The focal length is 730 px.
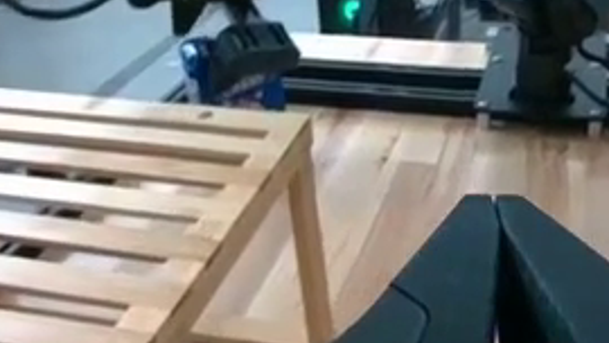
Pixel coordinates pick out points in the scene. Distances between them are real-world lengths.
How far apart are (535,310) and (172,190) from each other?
12.13 inches

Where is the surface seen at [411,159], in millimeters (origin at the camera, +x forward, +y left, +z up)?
(679, -101, 12)

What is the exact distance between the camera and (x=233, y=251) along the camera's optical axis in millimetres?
335

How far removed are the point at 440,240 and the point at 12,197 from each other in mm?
322

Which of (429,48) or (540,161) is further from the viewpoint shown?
(429,48)

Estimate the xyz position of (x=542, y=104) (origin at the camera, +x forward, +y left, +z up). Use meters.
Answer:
(0.690, -0.233, 0.064)

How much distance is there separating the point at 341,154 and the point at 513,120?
0.566ft

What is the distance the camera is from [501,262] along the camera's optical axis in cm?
8.2

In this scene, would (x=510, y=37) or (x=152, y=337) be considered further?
(x=510, y=37)

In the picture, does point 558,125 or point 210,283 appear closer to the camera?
point 210,283

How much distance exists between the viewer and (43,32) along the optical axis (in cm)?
358.2

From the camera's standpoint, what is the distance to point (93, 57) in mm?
3270

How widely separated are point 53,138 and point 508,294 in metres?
0.372

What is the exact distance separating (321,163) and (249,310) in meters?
0.196

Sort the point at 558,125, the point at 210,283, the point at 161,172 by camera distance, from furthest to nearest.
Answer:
the point at 558,125 > the point at 161,172 > the point at 210,283

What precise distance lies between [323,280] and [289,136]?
0.363 feet

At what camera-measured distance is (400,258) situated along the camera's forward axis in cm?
56.0

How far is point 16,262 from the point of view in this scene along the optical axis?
0.328 meters

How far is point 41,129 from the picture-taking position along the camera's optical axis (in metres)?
0.424

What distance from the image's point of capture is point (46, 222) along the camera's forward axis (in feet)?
1.151

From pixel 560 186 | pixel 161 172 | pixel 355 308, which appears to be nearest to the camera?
pixel 161 172

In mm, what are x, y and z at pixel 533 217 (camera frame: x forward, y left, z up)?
(93, -30, -6)

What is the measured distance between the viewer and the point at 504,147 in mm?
679
